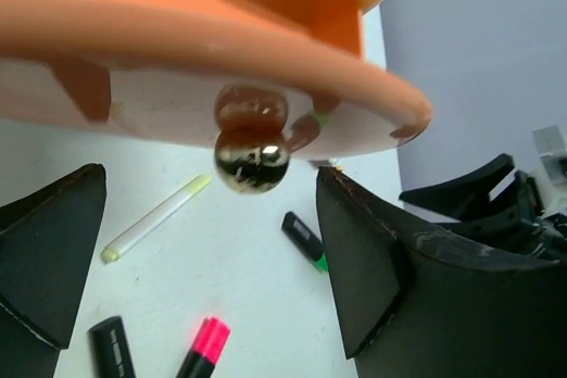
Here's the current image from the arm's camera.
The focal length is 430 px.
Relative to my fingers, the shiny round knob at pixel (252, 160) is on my right.
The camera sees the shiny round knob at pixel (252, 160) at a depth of 12.1 centimetres.
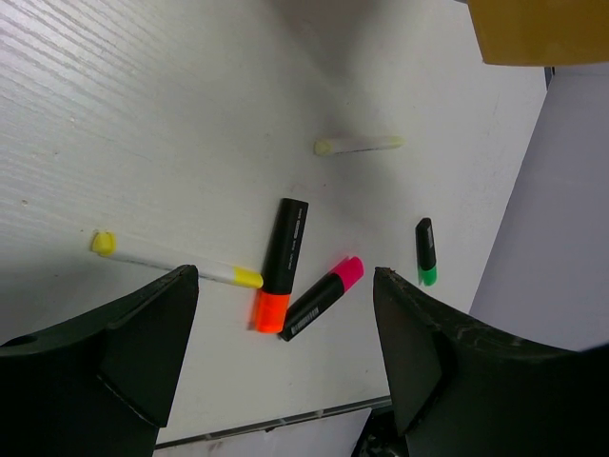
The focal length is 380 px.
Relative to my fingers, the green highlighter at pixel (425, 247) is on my right.
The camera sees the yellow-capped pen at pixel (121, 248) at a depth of 20.1 centimetres.
